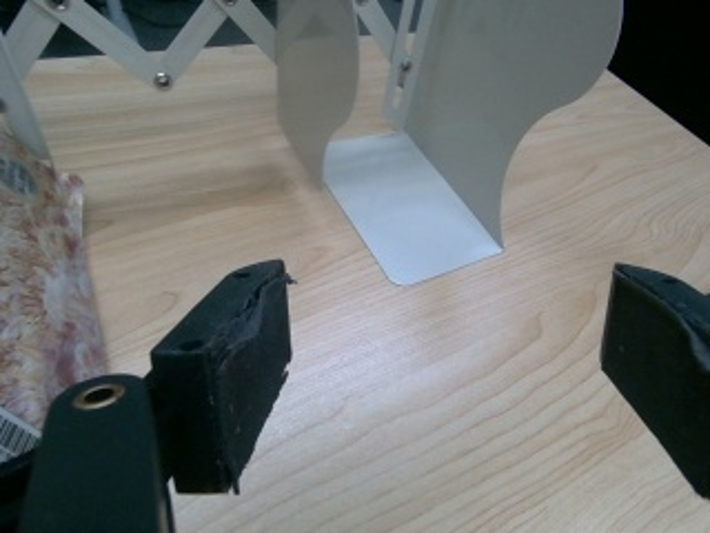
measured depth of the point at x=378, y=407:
0.234 m
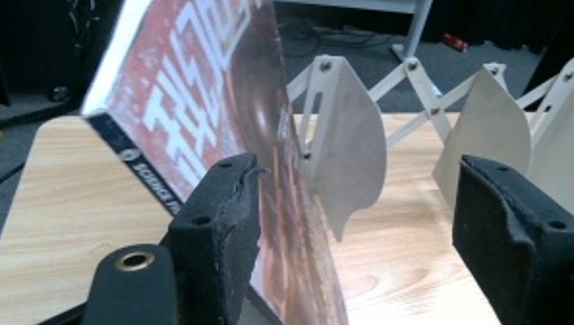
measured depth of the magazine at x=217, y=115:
0.179 m
